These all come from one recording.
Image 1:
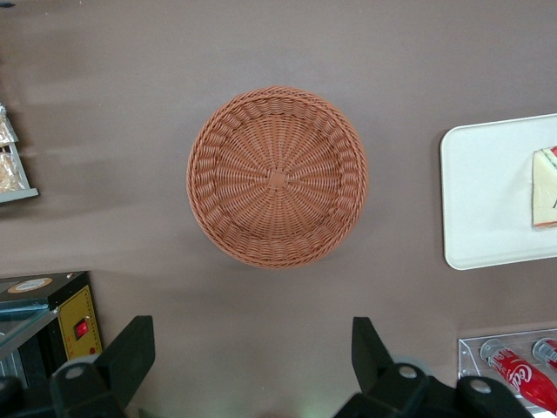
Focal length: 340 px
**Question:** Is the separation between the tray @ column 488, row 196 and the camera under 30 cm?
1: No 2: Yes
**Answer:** 1

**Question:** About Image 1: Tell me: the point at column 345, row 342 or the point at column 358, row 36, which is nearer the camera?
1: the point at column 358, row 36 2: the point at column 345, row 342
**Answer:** 1

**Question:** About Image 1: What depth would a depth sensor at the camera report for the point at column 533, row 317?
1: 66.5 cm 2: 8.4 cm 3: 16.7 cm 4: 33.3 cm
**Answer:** 1

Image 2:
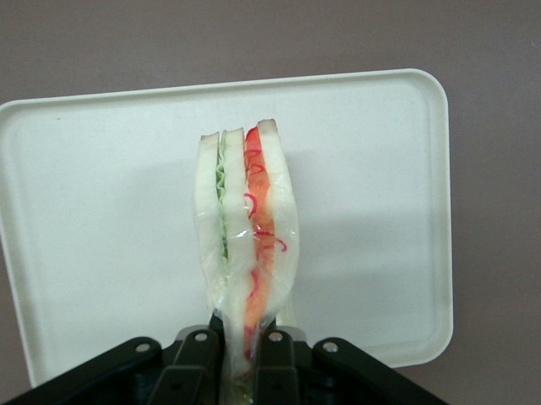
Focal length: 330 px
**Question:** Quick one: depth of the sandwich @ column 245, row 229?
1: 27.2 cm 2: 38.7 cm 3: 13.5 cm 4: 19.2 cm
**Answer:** 3

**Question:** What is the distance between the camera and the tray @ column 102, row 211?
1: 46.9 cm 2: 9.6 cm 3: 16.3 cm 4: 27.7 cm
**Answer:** 4

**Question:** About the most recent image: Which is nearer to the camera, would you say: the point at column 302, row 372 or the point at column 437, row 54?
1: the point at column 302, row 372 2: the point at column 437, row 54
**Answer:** 1

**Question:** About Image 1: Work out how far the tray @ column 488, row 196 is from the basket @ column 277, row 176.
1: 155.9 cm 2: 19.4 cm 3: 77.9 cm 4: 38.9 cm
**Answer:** 4

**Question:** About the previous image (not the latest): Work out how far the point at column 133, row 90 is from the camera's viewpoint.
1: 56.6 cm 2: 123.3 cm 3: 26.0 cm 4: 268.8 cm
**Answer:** 1

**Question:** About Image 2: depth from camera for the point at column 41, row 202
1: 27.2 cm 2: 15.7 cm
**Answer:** 1

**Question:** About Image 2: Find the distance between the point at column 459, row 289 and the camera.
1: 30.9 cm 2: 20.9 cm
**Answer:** 1

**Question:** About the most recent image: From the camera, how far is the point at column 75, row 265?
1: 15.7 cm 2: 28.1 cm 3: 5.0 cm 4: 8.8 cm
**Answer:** 2

